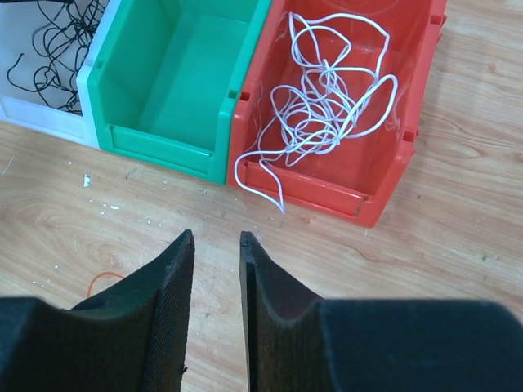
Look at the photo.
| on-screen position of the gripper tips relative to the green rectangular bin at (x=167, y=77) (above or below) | below |
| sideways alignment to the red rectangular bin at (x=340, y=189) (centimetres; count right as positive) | +8.6 |
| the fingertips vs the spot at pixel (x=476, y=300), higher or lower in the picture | higher |
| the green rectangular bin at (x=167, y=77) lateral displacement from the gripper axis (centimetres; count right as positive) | -6.0 |
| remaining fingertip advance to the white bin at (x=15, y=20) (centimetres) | 24.5 |
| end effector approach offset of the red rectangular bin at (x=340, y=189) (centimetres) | 8.9 |
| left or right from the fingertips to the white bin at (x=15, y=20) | left |
